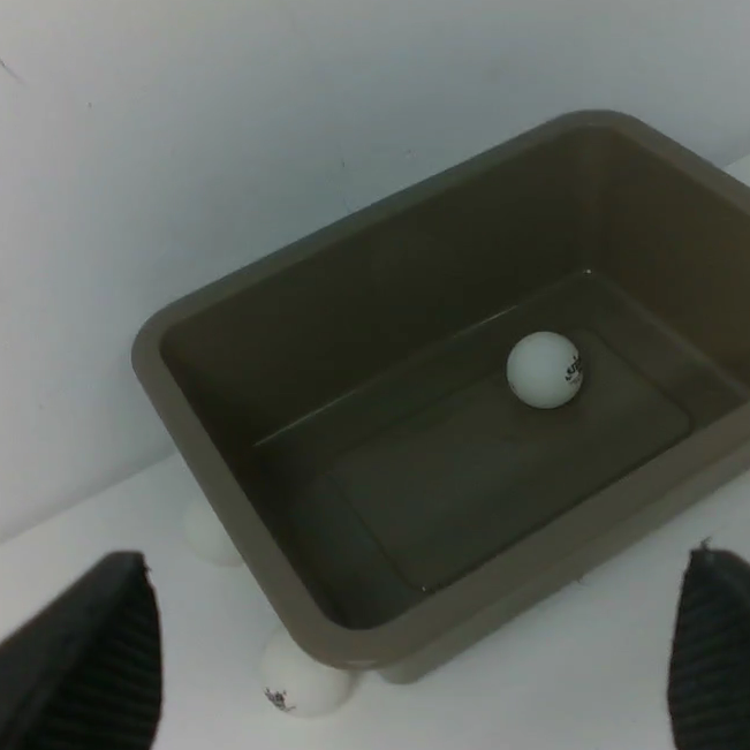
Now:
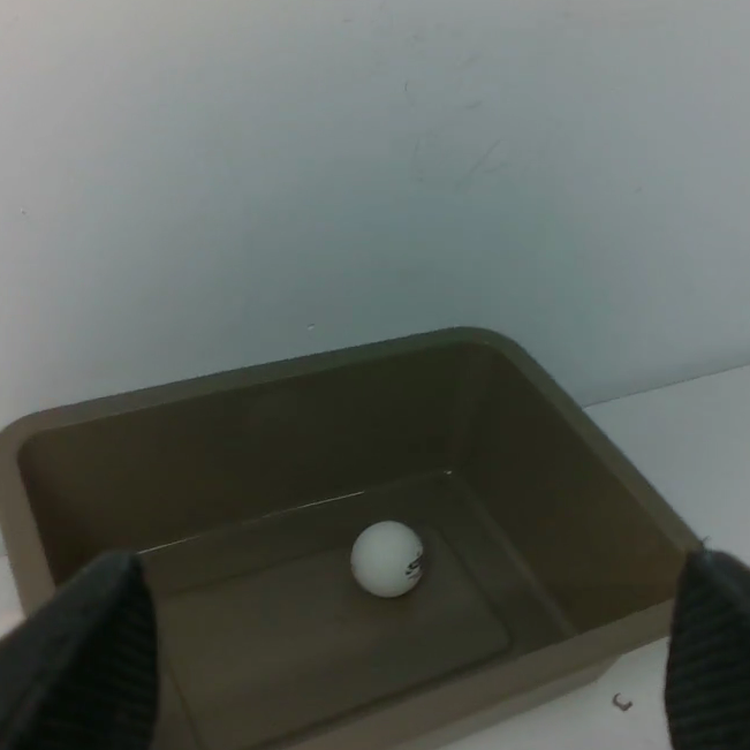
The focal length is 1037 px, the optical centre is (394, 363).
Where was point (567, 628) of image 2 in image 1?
[748, 396]
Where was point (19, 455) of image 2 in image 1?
[161, 353]
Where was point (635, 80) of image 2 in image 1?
out of view
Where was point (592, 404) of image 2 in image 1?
[730, 164]
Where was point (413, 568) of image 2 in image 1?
[572, 373]
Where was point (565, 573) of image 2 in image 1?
[734, 341]
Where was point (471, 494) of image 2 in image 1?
[618, 287]
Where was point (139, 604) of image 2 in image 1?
on the gripper
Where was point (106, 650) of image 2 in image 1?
on the gripper
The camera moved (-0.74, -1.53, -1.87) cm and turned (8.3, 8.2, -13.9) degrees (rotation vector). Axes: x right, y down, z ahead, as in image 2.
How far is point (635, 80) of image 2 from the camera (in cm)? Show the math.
Match in image 1: out of view, so can't triangulate
Depth by eye ~ 57.6 cm
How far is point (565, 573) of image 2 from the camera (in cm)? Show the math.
Match in image 1: (734, 341)
Lens distortion: small
Without the rotation = (734, 341) rotated by (-8.3, -8.2, 13.9) degrees = (558, 552)
Disparity in y = 552 - 573 = -21 px
Pixels from centre = 552 - 363 = 189 px
Depth = (focal length * move down - pixels from centre * move ahead) / disparity = (1037 * (-1.53) - 189 * (-1.87)) / (-21) = (-1586.61 - (-353.43)) / (-21) = -1233.18 / (-21) = 58.7 cm
